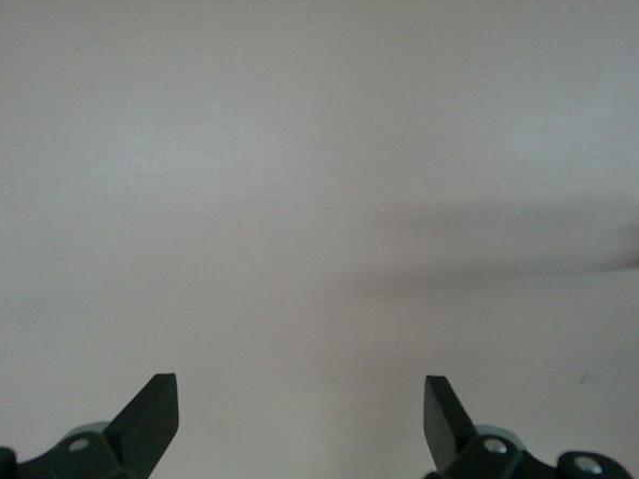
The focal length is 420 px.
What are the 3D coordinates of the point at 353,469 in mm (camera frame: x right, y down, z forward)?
(55, 373, 669)

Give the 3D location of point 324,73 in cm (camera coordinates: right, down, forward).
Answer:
(0.7, -22.9, 57.9)

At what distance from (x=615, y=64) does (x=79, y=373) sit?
912mm

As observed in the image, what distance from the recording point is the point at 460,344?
2.075 feet

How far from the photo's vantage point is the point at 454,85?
57.6 centimetres

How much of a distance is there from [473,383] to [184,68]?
24.86 inches

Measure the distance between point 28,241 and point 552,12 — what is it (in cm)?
81.5

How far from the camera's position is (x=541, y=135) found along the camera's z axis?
22.95 inches

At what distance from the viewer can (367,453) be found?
2.178 ft

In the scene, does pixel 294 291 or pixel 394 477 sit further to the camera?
pixel 394 477

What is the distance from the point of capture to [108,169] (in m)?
0.608

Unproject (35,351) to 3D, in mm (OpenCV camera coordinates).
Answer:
(-444, 175, 654)

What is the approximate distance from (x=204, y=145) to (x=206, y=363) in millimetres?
330

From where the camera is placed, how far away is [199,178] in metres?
0.606

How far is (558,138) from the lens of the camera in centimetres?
58.3

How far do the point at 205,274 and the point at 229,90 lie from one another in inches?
10.55

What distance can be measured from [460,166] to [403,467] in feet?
1.583

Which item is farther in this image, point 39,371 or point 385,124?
point 39,371

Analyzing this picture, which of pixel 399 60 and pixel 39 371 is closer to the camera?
pixel 399 60

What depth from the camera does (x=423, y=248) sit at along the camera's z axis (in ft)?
2.008

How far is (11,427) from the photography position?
0.676m
